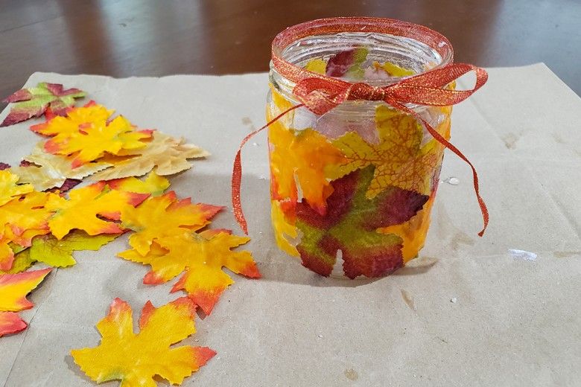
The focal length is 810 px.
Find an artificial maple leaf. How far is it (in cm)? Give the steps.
Position in the image: (144, 346)
Endpoints: (75, 359), (194, 333)
Span in the image = √((194 - 75)² + (359 - 333)²) = 122 px
Actual span ≈ 5.8 cm
Distance = focal length × actual span / span in the image = 810 × 5.8 / 122 = 38.5 cm
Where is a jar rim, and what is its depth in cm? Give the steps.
Position in the image: (357, 27)
Endpoints: (272, 40), (445, 37)
Span in the image = √((445 - 272)² + (40 - 37)²) = 173 px
Actual span ≈ 8.8 cm
Distance = focal length × actual span / span in the image = 810 × 8.8 / 173 = 41.2 cm
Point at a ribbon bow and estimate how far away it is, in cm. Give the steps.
Position in the image: (392, 95)
Endpoints: (243, 140), (486, 80)
Span in the image = √((486 - 243)² + (140 - 80)²) = 250 px
Actual span ≈ 11.3 cm
Distance = focal length × actual span / span in the image = 810 × 11.3 / 250 = 36.6 cm
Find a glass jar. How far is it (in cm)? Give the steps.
Position in the image: (354, 149)
Endpoints: (347, 277), (363, 18)
Span in the image = √((363 - 347)² + (277 - 18)²) = 259 px
Actual span ≈ 12.8 cm
Distance = focal length × actual span / span in the image = 810 × 12.8 / 259 = 40.0 cm
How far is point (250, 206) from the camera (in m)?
0.476
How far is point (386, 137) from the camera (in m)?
0.376
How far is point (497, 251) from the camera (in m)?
0.435
